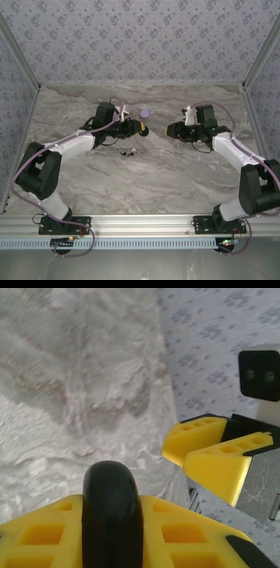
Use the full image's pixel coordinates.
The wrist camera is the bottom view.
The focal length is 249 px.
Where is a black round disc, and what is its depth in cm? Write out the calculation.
Position in the image: (111, 508)
Edge pixels: (82, 514), (142, 514)
Size in the image = 142 - 82 = 60 px
Physical size ~ 1.9 cm
Distance = focal length * physical size / size in the image = 249 * 1.9 / 60 = 7.9 cm
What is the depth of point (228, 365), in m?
0.609
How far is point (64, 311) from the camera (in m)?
0.306
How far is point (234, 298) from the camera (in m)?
0.572
